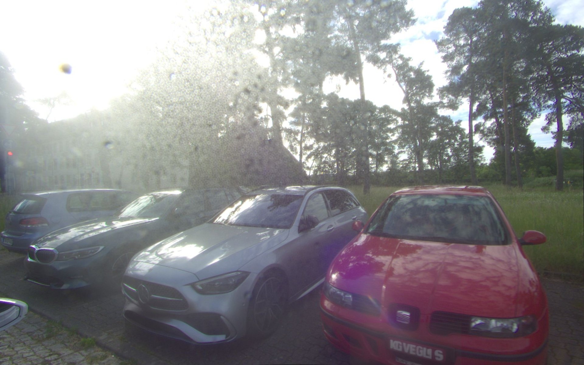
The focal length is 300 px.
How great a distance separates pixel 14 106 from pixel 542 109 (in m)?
58.5

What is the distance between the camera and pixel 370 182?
23699mm

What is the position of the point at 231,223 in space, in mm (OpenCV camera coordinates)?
(-857, 474, 4173)

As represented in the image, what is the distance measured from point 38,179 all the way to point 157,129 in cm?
6754

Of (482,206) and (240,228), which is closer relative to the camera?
(482,206)

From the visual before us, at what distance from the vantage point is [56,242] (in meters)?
4.15

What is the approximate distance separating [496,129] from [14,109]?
62.5 m

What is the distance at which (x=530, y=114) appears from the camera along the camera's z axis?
38.9m

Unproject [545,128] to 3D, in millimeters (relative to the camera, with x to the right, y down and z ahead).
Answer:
(28677, -6473, 33827)

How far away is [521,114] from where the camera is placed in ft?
129

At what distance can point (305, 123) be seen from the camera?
1238 cm

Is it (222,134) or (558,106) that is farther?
(558,106)

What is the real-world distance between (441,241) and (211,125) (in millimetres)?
25675

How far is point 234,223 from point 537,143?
5121 cm

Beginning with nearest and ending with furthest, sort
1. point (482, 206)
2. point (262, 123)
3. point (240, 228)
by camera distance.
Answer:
point (482, 206)
point (240, 228)
point (262, 123)

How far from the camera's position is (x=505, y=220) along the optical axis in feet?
9.76

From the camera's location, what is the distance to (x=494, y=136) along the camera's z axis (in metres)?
46.7

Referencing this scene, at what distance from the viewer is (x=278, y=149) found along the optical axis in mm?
13389

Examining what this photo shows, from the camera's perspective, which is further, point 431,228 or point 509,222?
point 431,228

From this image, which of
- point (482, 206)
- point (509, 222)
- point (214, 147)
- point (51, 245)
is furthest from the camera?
point (214, 147)

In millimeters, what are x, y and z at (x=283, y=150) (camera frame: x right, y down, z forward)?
(-461, -1747, 14493)

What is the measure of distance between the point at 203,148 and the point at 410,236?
2316cm

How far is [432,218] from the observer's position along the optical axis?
4.77 m
